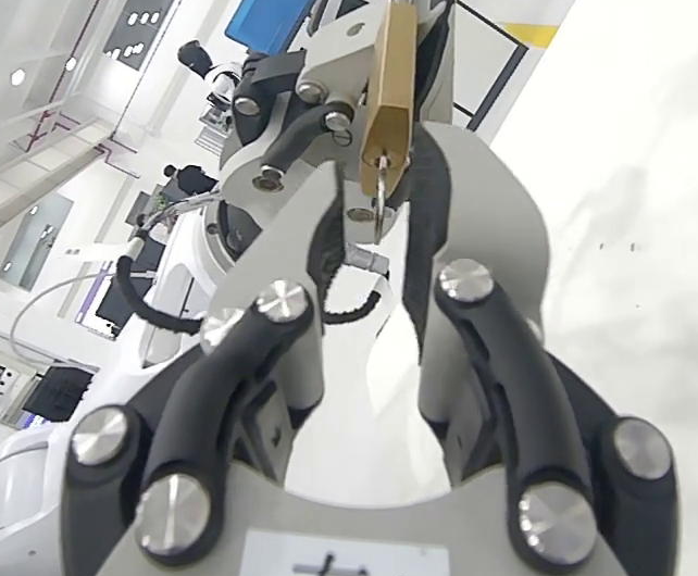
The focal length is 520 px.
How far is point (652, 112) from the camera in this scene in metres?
0.302

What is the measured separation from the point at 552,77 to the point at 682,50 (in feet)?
0.441

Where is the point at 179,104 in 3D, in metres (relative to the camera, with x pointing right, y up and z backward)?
(-2.212, 2.400, -6.562)

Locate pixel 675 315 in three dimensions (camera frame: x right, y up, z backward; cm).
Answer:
(15.6, -1.3, -25.2)

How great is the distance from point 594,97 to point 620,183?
90mm

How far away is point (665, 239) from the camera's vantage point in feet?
0.887

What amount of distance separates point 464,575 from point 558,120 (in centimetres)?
39.1

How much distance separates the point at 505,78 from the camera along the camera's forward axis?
2.141 m

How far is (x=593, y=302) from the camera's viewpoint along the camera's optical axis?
0.998 ft

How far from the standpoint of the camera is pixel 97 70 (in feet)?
20.520

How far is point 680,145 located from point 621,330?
0.108 metres

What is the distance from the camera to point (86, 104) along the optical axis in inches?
253.37

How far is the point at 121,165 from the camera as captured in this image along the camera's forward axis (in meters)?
6.780

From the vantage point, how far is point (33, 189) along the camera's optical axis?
243.24 inches
